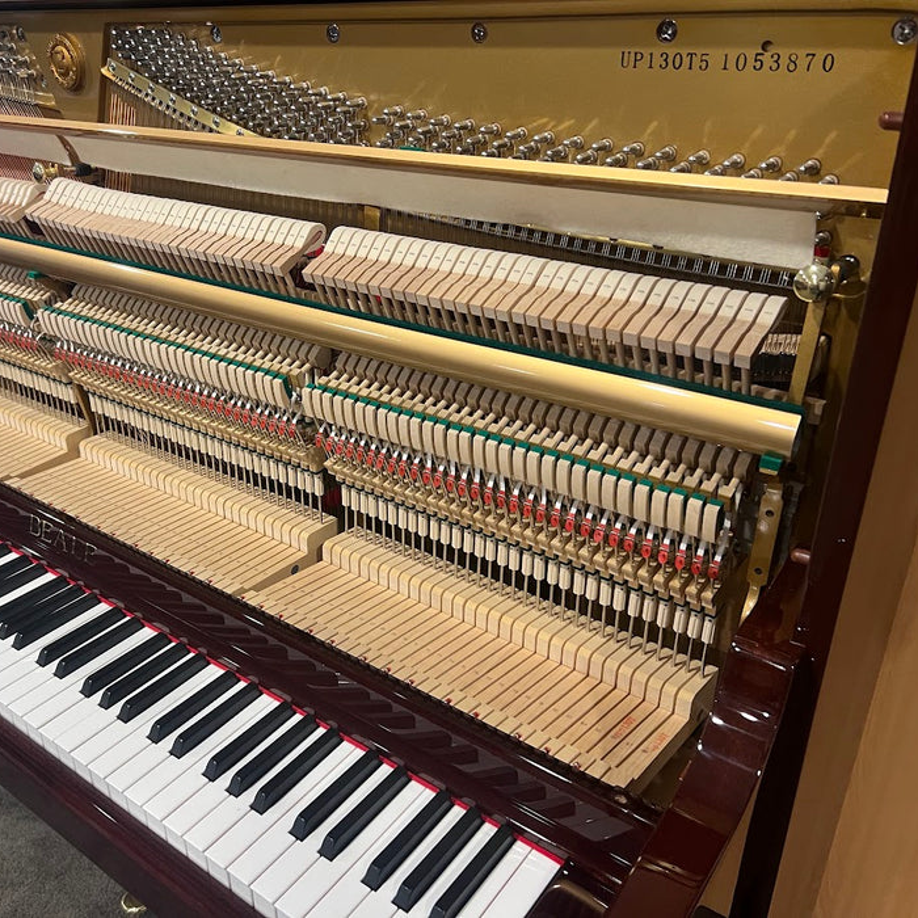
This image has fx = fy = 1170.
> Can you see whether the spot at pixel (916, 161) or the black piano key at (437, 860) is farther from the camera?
black piano key at (437, 860)
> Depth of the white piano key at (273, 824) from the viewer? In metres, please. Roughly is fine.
0.72
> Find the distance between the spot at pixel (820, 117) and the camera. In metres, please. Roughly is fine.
0.62
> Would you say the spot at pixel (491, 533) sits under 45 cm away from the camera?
no
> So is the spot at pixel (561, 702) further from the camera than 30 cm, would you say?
yes
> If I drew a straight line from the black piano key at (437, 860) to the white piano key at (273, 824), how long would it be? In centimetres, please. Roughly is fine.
11
